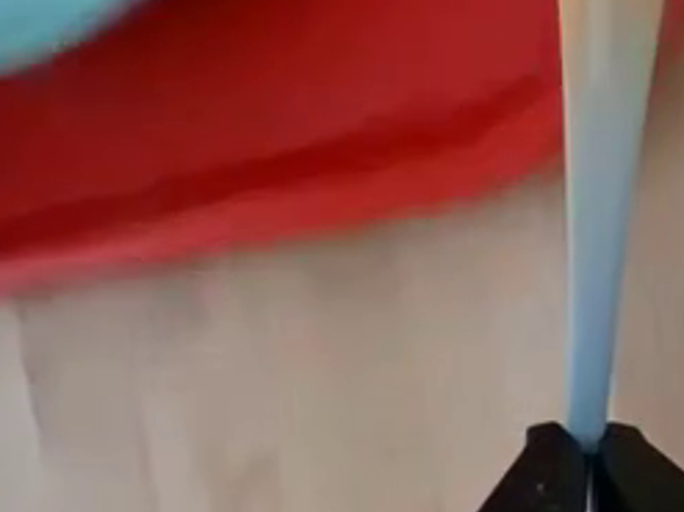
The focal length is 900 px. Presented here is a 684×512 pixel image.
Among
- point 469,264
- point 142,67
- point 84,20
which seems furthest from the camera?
point 142,67

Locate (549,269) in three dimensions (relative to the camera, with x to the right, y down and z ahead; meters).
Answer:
(0.042, 0.003, 0.179)

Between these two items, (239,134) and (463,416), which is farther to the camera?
(239,134)

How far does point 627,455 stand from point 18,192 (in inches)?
9.00

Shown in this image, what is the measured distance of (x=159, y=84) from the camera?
24.5 centimetres

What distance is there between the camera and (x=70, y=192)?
0.267 metres

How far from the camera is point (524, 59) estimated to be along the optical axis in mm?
182

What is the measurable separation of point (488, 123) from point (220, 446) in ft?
0.369

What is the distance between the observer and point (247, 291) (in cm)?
22.8

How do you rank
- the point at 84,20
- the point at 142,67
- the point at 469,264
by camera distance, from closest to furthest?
the point at 469,264 < the point at 84,20 < the point at 142,67

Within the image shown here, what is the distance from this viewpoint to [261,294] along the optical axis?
225 millimetres

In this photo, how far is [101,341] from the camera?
0.260 metres

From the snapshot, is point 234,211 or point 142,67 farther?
point 142,67

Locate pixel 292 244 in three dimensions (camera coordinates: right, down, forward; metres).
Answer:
(-0.011, -0.002, 0.219)

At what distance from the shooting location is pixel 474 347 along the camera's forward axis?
0.621ft

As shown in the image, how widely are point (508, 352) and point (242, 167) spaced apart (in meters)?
0.082

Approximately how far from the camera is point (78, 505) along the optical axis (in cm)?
26.8

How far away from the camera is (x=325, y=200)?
0.623ft

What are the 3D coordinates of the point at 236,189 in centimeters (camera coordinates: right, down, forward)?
(-2.3, -1.5, 21.3)

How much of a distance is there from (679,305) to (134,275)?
14.7 centimetres

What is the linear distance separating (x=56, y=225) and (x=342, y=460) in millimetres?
107

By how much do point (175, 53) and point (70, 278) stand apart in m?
0.071

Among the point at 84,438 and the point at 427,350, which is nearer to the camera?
the point at 427,350
